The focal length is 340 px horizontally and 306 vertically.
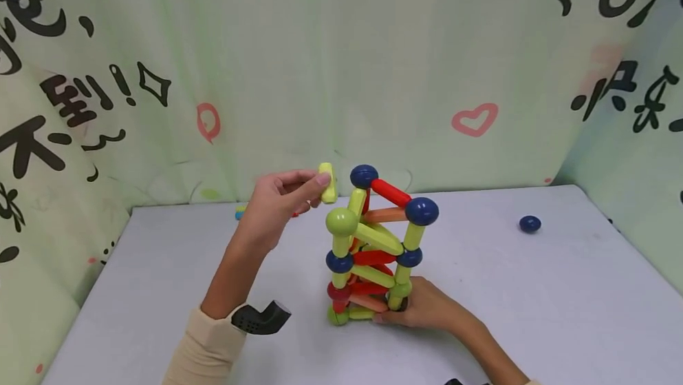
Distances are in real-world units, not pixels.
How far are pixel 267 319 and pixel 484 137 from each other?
0.568 meters

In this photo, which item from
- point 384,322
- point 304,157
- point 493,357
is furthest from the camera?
point 304,157

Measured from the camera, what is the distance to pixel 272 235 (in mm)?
362

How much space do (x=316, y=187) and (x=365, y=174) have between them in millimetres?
77

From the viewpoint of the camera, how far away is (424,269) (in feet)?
2.095

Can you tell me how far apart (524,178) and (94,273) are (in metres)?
0.928

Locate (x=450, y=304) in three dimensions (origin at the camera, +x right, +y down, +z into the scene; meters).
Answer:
(0.150, 0.173, 0.499)

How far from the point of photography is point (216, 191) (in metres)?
0.717

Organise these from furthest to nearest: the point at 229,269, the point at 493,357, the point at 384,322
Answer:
1. the point at 384,322
2. the point at 493,357
3. the point at 229,269

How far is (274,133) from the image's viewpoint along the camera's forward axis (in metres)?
0.639

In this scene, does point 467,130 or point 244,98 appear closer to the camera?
point 244,98

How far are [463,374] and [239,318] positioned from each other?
0.338 meters

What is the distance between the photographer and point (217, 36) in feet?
1.697

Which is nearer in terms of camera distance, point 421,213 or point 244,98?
point 421,213

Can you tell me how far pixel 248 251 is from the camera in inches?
13.84

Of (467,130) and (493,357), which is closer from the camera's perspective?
(493,357)

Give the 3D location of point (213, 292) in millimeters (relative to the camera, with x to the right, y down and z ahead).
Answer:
(-141, 122, 357)

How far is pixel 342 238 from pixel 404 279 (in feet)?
0.471

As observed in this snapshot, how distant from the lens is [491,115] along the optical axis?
675mm

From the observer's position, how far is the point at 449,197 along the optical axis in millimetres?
792

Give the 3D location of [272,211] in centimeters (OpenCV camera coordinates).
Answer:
(-7.3, 2.2, 35.1)

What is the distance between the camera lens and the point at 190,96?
0.563 meters

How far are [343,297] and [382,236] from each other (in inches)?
5.85
